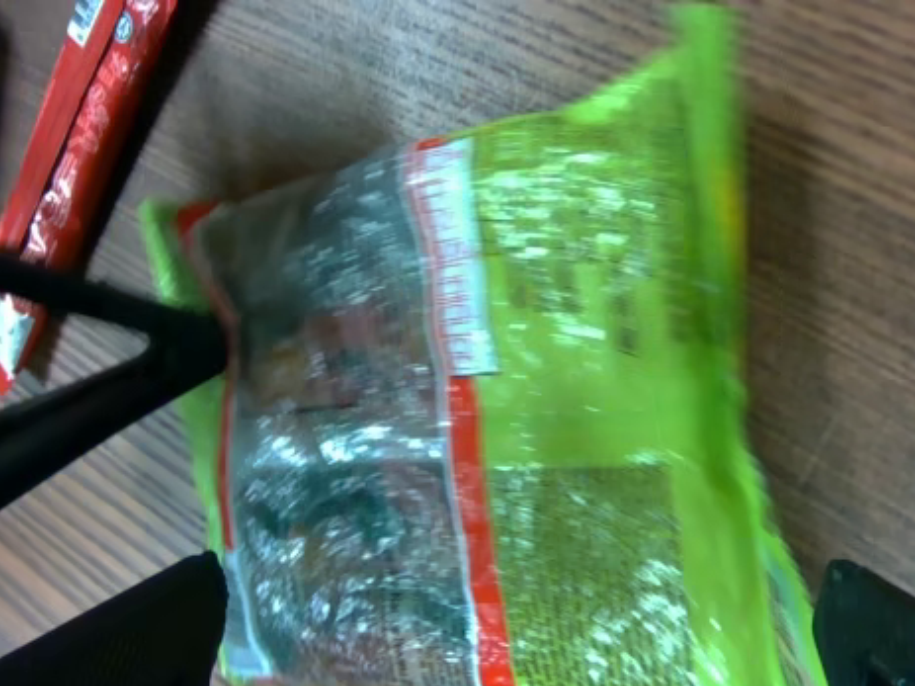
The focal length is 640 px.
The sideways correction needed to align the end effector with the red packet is 111mm to the left.
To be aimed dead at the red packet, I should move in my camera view up.
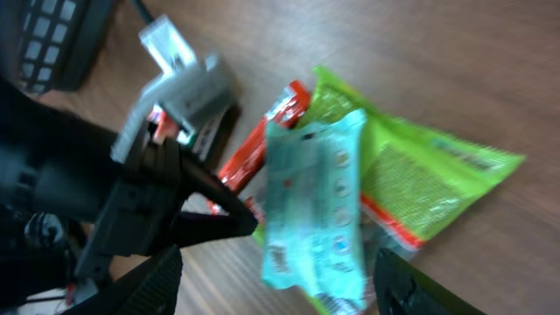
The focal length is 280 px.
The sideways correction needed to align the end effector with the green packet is 98mm to the right.
